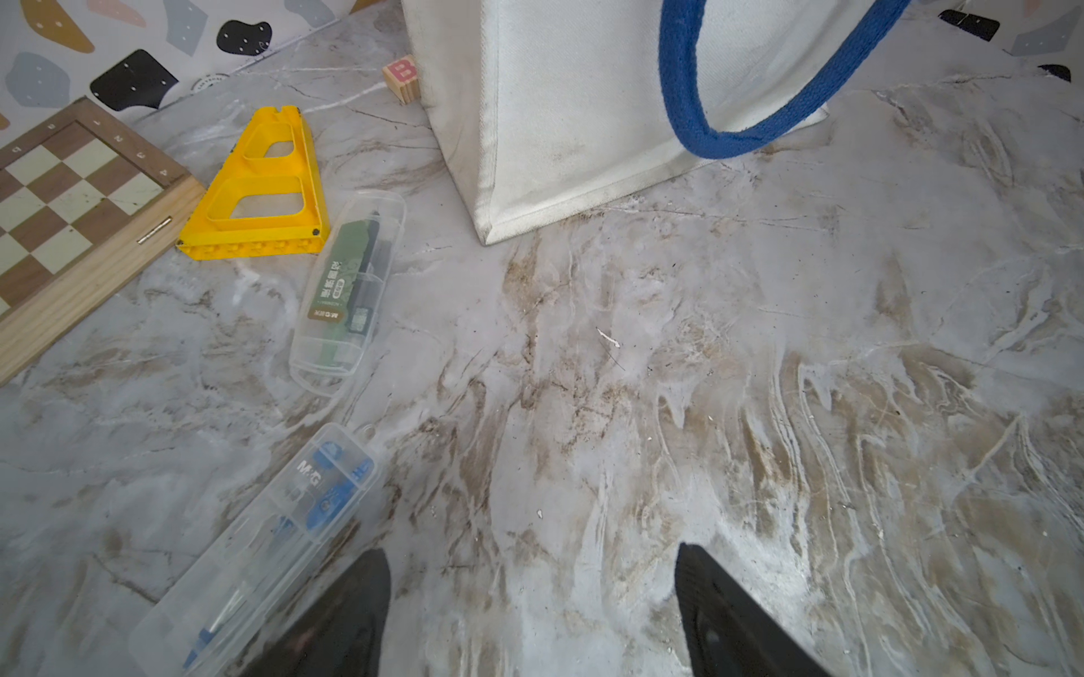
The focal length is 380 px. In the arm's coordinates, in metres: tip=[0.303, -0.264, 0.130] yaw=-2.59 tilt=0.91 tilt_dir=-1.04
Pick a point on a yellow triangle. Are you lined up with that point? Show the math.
Yellow triangle: at (258, 186)
Where the gripper would land if lowered vertically: (531, 555)
Error right in the picture ~ -0.204 m
Error up in the picture ~ 0.232 m
Picture right, in the arm's axes = (cos(yaw), sin(yaw)) = (cos(-2.59), sin(-2.59)) = (-0.852, -0.524)
Picture up, in the arm's axes = (-sin(yaw), cos(yaw)) = (0.524, -0.852)
Move = error right * picture right + error up * picture up = -0.204 * (-0.852, -0.524) + 0.232 * (0.524, -0.852) = (0.295, -0.091) m
Target = tip + move = (0.303, -0.264) + (0.295, -0.091) = (0.598, -0.355) m
Distance to move = sqrt(0.295**2 + (-0.091)**2) = 0.309 m
Lined up (within 0.02 m)? 0.309 >= 0.02, so no
